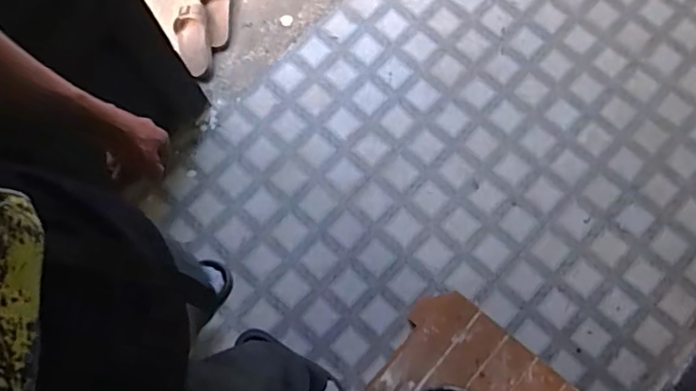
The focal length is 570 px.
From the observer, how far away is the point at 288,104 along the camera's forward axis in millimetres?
1507

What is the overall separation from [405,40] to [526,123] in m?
0.39

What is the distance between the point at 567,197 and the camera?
56.33 inches

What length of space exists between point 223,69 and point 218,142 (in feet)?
0.66

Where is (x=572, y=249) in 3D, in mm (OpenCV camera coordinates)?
(546, 131, 1397)

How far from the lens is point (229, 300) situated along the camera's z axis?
1.38 meters

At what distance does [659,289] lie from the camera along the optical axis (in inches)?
53.59

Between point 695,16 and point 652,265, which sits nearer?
point 652,265

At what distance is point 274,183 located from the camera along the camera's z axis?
1.46m

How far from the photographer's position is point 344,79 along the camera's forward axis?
4.999 feet

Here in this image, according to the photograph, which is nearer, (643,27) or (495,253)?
(495,253)

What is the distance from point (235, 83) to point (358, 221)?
49.2 centimetres

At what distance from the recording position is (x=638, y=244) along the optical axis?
1.39 m

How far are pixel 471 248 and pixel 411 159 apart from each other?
270 millimetres

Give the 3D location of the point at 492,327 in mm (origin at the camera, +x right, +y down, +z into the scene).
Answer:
(233, 214, 922)

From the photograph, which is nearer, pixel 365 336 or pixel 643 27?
pixel 365 336

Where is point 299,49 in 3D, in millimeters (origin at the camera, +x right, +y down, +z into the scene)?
(-131, -392, 1557)

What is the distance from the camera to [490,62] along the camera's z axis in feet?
5.11

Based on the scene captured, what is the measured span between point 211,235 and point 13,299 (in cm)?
115.1

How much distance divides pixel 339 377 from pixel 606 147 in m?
0.88

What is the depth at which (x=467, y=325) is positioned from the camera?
0.92 metres
